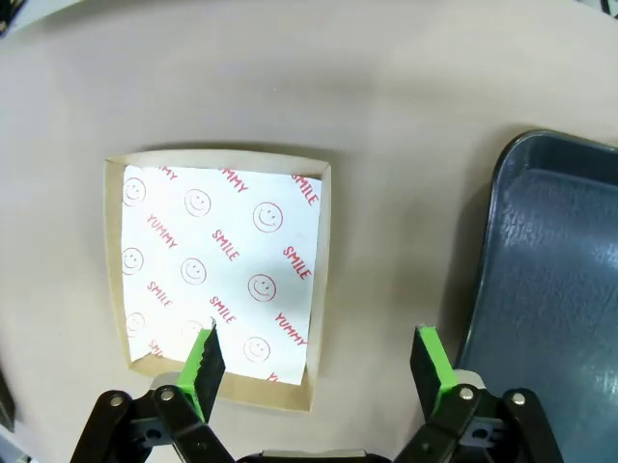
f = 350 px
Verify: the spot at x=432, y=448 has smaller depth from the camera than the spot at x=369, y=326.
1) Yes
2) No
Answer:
1
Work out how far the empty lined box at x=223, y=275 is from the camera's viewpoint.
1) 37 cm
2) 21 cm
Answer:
2
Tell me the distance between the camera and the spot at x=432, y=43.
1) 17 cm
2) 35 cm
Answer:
1
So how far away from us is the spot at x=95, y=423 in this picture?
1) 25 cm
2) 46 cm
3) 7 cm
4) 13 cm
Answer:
3
